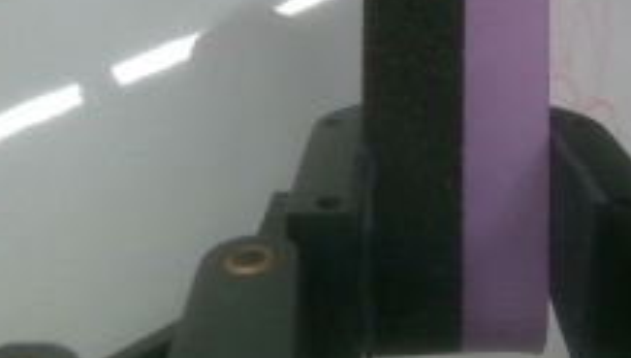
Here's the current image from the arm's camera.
pixel (x=68, y=211) depth value (centimetres) = 15.8
pixel (x=15, y=196) depth value (centimetres) = 15.5
pixel (x=411, y=21) depth value (centimetres) = 7.7
pixel (x=225, y=16) depth value (centimetres) = 17.6
pixel (x=4, y=275) depth value (centimetres) = 15.2
